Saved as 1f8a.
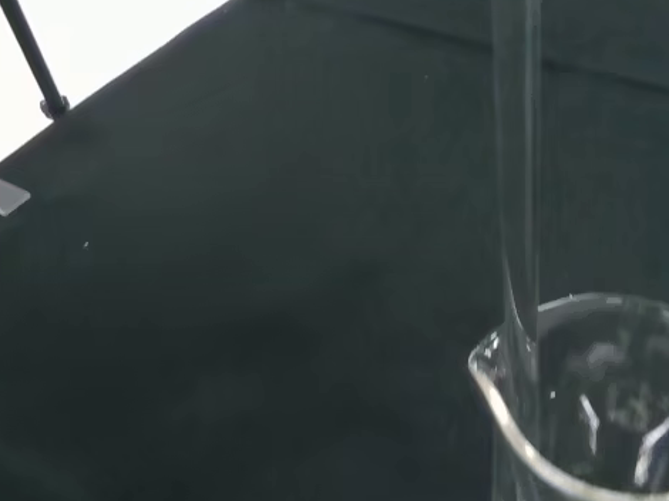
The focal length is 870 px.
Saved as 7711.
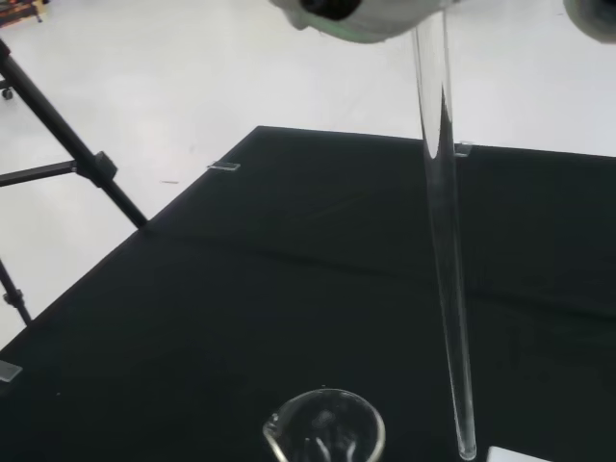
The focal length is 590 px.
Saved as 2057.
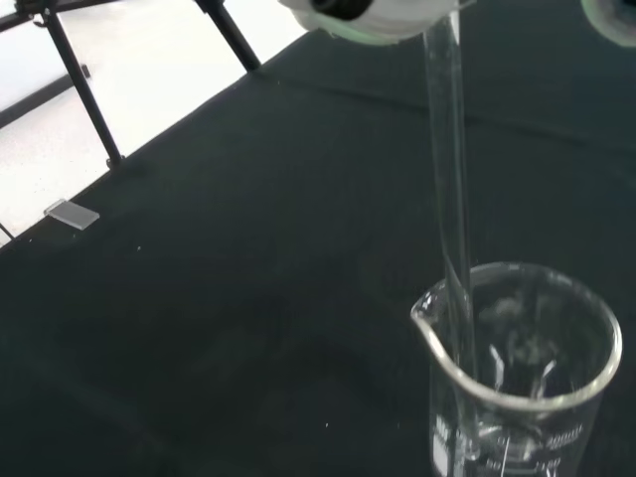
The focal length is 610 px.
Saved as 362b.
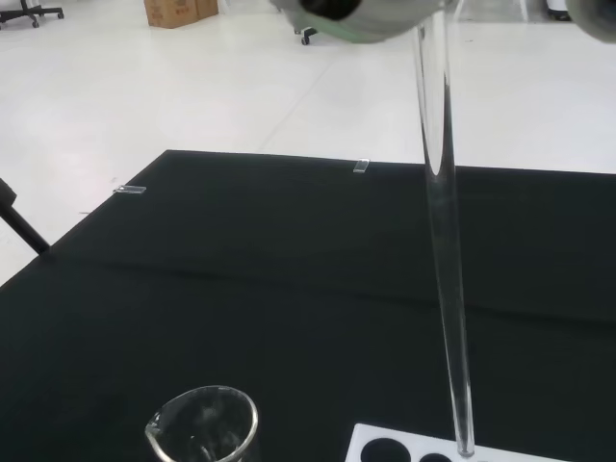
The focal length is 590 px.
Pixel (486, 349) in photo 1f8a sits twenty-five centimetres from the camera.
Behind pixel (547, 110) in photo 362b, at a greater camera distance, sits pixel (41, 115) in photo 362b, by fifty-five centimetres.
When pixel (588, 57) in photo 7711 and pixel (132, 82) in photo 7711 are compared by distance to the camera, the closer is pixel (588, 57) in photo 7711.
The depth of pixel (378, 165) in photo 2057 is forty-seven centimetres.
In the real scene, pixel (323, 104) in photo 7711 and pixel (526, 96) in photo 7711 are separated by ninety-one centimetres, point to point.
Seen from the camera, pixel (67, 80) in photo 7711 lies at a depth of three hundred forty-four centimetres.
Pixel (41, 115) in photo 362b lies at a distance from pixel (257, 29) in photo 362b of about two hundred nine centimetres.
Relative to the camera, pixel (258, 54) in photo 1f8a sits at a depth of fifty-five centimetres.
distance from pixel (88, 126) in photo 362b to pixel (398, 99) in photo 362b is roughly one hundred sixty-two centimetres
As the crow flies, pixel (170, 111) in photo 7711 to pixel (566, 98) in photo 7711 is one hundred eighty centimetres.
